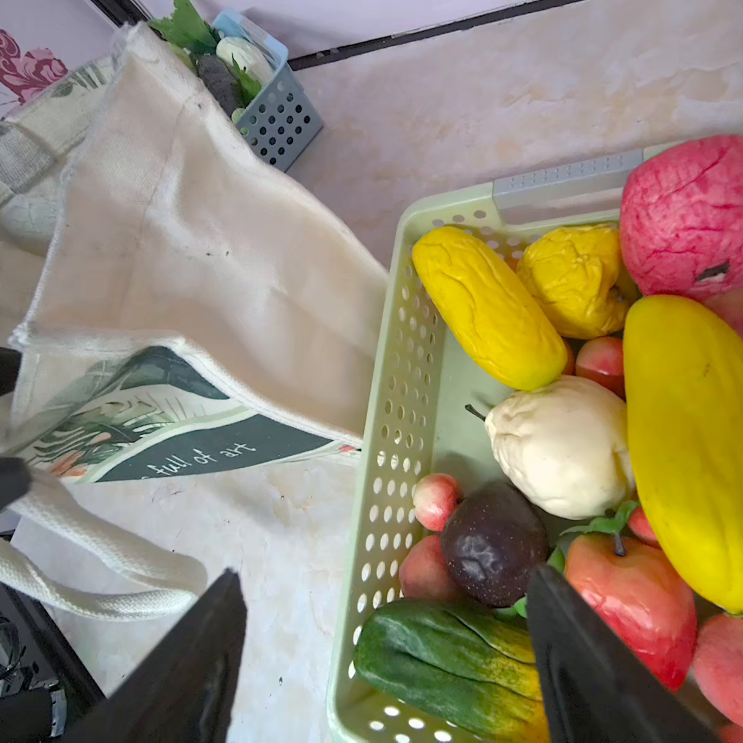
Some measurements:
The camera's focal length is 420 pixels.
(1) When the gripper slides sideways to push the dark plum, which side of the gripper leads, left or right, from the camera's view?
Solution: right
(2) Which way should the camera pan to bring the red bumpy fruit near <701, 215> to the middle of the frame: right or left?
Solution: right
(3) If the frame were rotated by one half-turn, where would the red bumpy fruit near <701, 215> sit relative to the dark plum, left or right?
Solution: left
(4) If this image were a map with north pointing down, which of the dark plum or the red bumpy fruit near <701, 215> would lie further north?
Solution: the dark plum
(5) Printing this photo line by line beginning at the top, would the red bumpy fruit near <701, 215> start printing later than the dark plum?
Solution: no
